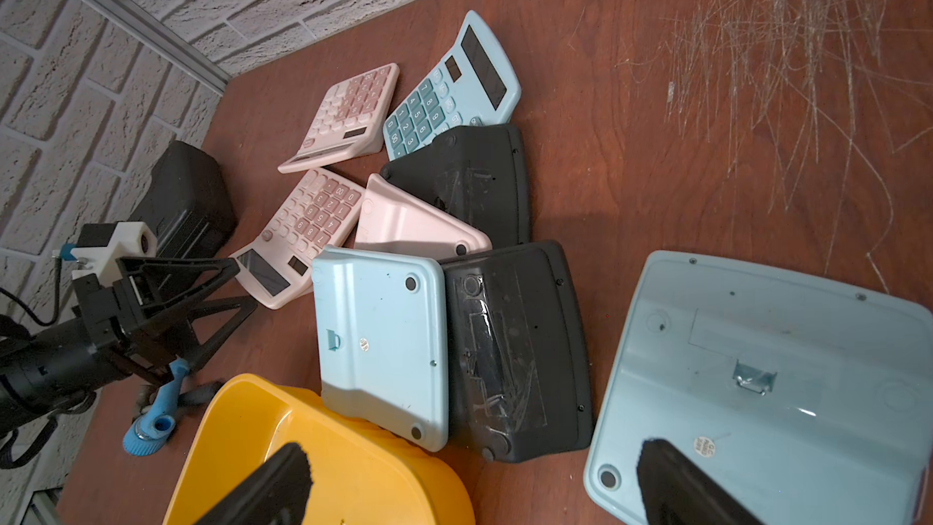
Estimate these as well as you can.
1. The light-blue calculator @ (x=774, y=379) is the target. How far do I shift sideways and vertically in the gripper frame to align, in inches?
It's 5.5 inches right and 1.2 inches down.
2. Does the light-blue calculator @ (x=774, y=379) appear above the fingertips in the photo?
Yes.
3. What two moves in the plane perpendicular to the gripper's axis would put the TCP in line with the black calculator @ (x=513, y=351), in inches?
Move the gripper 0.8 inches right and 1.7 inches down.
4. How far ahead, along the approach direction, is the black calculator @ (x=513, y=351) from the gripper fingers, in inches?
3.7 inches forward.
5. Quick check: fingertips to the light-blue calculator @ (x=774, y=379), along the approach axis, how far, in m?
About 0.062 meters, forward only.
